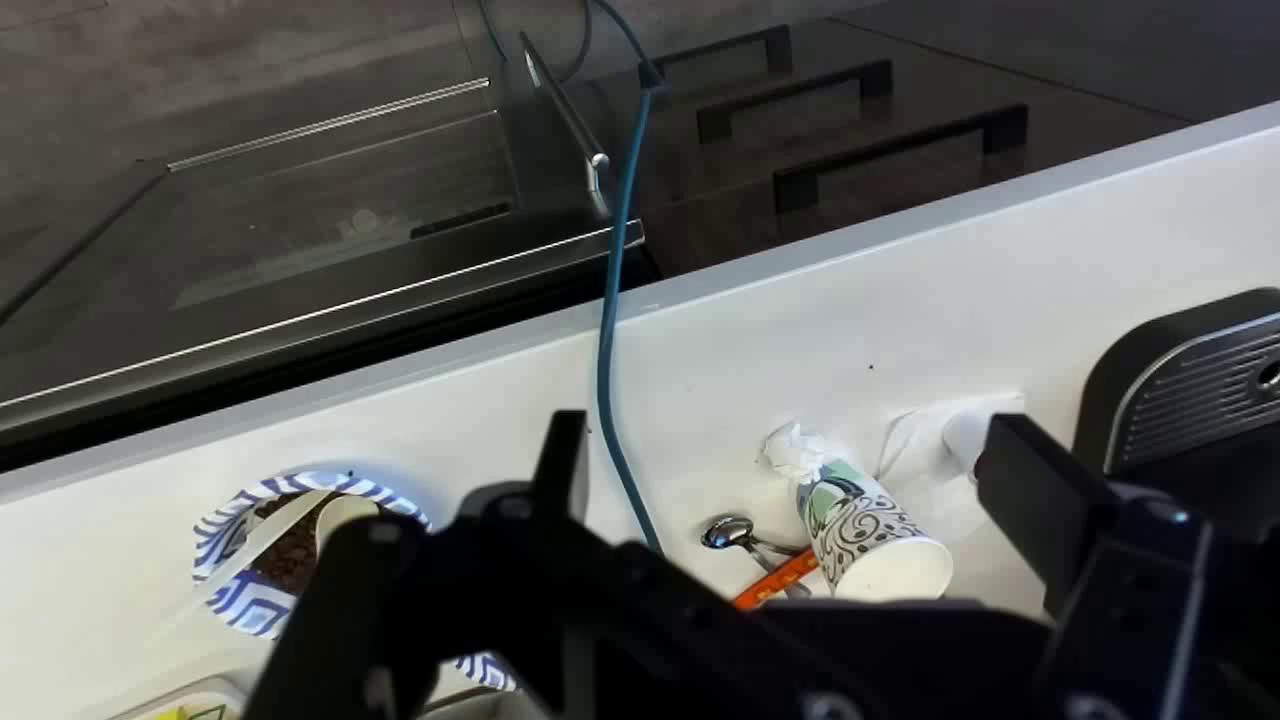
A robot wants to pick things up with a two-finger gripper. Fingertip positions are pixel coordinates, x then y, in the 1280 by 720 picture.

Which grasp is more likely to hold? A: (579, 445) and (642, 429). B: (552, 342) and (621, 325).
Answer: A

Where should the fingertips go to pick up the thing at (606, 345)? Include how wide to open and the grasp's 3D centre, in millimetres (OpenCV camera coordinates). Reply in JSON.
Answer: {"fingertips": [[589, 439], [630, 428]], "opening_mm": 30, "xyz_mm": [-24, 50, 515]}

